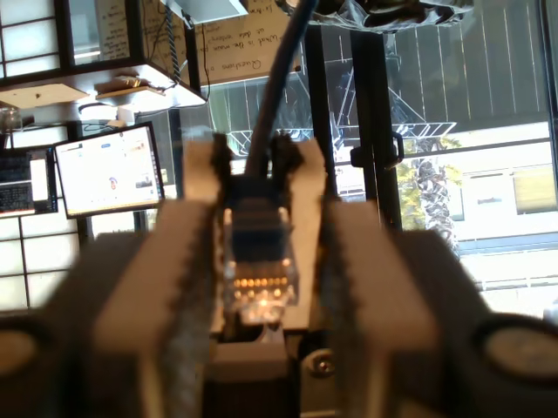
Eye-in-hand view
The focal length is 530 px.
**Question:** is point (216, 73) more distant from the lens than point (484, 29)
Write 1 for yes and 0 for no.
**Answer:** 0

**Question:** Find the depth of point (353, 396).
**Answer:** 0.07 m

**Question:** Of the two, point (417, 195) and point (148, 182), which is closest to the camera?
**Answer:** Point (148, 182)

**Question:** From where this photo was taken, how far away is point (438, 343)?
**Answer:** 0.07 m

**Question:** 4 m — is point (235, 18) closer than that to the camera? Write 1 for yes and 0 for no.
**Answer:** 1

